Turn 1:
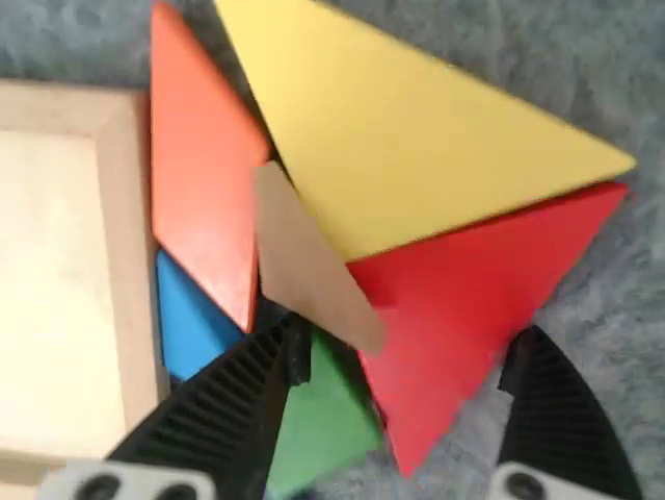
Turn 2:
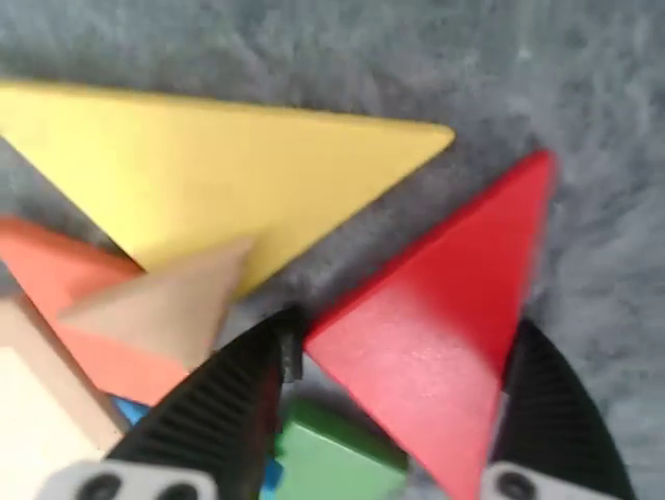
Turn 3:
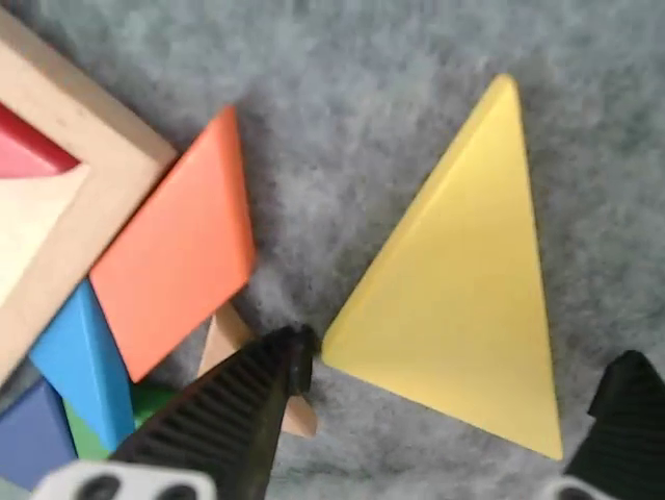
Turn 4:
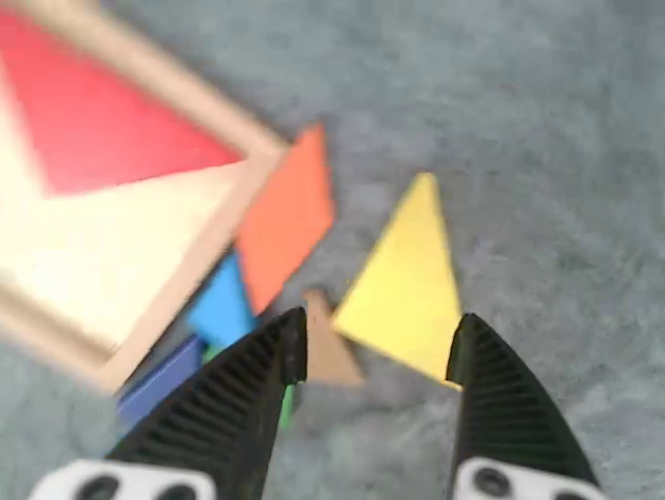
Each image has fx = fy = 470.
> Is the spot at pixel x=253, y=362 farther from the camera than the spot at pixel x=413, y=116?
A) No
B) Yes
A
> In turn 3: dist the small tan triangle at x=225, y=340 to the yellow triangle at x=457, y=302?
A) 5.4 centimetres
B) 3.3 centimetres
A
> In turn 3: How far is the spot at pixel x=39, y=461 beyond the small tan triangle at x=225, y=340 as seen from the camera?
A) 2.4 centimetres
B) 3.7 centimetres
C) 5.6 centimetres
A
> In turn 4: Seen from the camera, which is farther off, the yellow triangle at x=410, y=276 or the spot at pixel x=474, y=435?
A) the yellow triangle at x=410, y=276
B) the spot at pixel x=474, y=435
A
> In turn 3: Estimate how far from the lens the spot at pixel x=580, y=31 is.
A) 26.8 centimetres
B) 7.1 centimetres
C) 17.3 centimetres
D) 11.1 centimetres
B
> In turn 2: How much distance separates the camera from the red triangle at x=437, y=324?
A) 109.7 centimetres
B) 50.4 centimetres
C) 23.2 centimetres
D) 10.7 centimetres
D
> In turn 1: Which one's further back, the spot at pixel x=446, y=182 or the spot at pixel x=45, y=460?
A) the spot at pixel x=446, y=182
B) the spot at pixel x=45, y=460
B
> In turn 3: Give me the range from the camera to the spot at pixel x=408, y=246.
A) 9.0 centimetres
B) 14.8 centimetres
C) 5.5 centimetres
A
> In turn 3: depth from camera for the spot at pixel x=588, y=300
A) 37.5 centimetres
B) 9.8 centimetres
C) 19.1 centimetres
B
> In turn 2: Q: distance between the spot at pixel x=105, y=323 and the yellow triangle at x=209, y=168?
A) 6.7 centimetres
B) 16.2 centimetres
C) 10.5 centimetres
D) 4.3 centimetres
D
